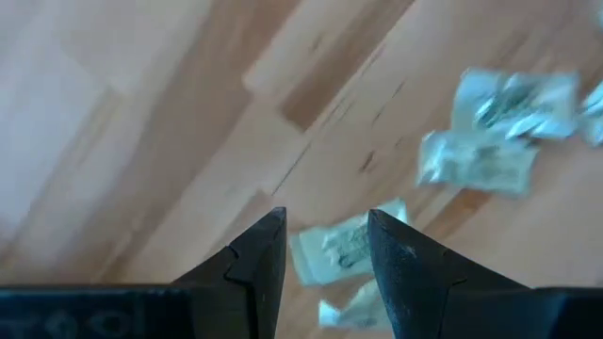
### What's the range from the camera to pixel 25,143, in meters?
Looks like 0.17 meters.

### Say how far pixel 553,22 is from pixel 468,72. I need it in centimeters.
My estimate is 5 centimeters.

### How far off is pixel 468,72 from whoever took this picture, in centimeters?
About 16 centimeters.

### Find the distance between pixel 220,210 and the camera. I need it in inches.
I'd say 7 inches.

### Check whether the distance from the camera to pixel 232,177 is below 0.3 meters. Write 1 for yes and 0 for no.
1

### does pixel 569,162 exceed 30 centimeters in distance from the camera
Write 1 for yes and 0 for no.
0

